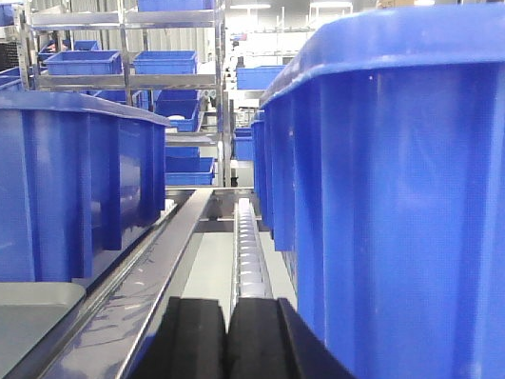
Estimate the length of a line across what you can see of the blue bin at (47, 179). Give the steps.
Real size ~ 14.7 cm
Edges: (47, 92), (47, 280)
Size in pixels = 280 - 92 = 188 px
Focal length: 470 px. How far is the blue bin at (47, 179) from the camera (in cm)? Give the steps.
Distance = focal length * real size / size in pixels = 470 * 14.7 / 188 = 36.8 cm
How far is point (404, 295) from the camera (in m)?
0.178
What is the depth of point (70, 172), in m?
0.384
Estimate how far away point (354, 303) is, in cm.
19.2
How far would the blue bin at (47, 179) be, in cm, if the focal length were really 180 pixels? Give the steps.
Distance = focal length * real size / size in pixels = 180 * 14.7 / 188 = 14.1 cm
